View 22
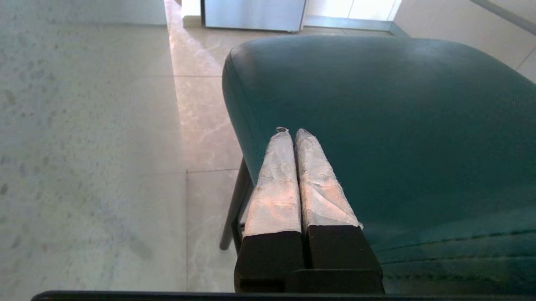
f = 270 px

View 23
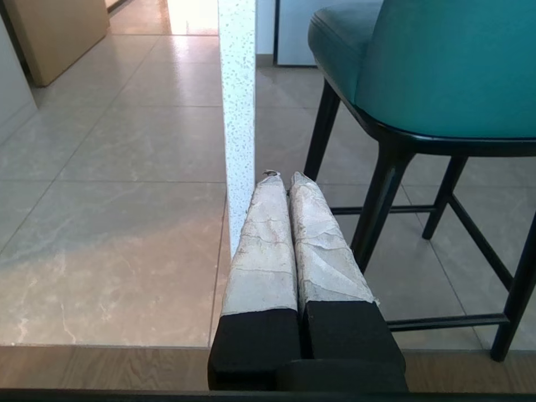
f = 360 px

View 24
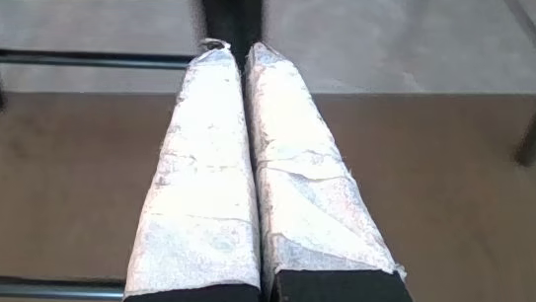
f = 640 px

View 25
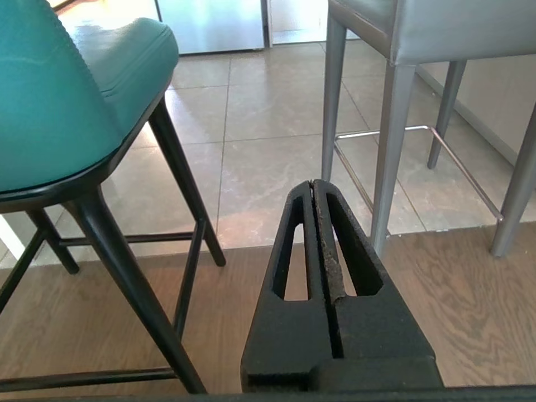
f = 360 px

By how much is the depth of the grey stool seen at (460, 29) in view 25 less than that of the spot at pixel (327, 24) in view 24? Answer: 0.60 m
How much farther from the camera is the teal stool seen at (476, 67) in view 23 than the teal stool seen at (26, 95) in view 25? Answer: 0.07 m
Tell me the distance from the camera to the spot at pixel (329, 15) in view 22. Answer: 1.90 m
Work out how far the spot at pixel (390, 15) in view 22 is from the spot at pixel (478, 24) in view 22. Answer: 0.70 m
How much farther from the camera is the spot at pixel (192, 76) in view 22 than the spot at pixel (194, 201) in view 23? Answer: 0.21 m
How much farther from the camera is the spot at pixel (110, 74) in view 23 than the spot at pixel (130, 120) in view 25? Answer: 1.62 m
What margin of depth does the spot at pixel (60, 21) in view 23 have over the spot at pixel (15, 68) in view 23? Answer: 0.48 m
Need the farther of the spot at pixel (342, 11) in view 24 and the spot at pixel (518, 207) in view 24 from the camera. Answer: The spot at pixel (342, 11) in view 24
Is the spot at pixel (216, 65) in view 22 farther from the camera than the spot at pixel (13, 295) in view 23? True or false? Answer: True
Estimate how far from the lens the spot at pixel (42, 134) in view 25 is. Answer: 0.32 m
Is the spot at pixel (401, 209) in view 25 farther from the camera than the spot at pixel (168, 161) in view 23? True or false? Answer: False
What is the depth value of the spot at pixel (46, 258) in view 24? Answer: 0.83 m
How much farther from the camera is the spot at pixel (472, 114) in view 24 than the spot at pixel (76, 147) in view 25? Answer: 0.71 m
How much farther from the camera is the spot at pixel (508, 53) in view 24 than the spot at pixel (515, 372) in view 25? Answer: 0.45 m
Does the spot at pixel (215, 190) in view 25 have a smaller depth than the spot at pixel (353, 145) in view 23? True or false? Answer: True
